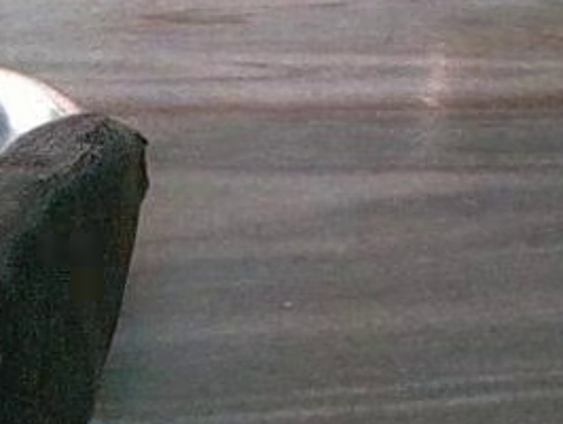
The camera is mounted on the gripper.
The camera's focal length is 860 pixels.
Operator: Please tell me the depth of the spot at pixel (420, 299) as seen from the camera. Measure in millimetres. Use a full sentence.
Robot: The depth of the spot at pixel (420, 299) is 219 millimetres.
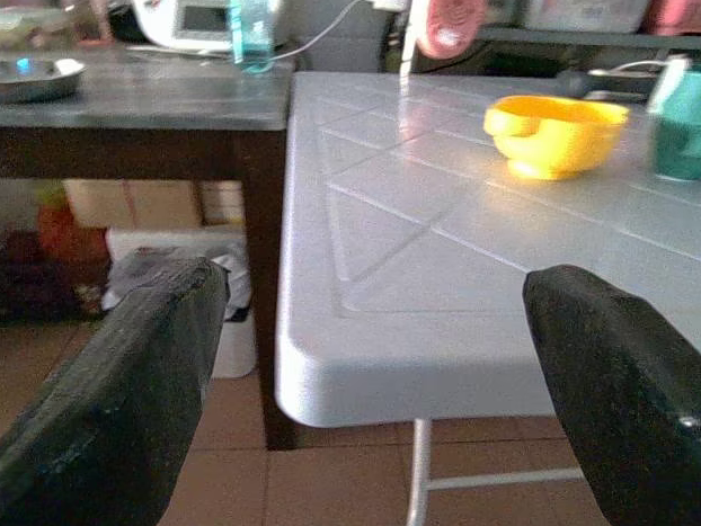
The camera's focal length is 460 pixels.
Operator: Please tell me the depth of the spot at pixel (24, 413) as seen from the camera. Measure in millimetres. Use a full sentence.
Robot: The depth of the spot at pixel (24, 413) is 57 millimetres.
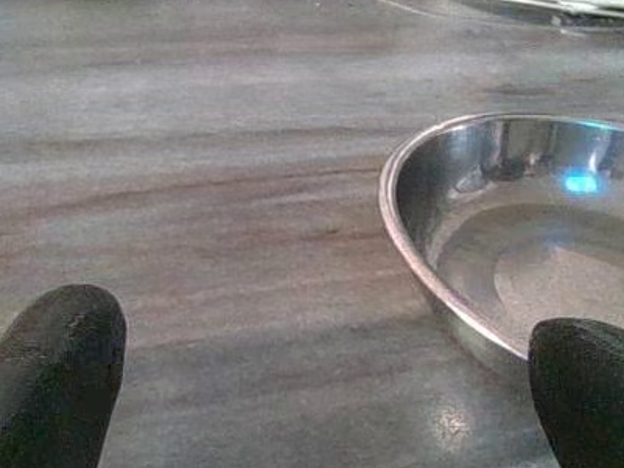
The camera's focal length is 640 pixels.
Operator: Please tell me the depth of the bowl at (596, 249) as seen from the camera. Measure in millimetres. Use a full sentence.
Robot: The depth of the bowl at (596, 249) is 225 millimetres.
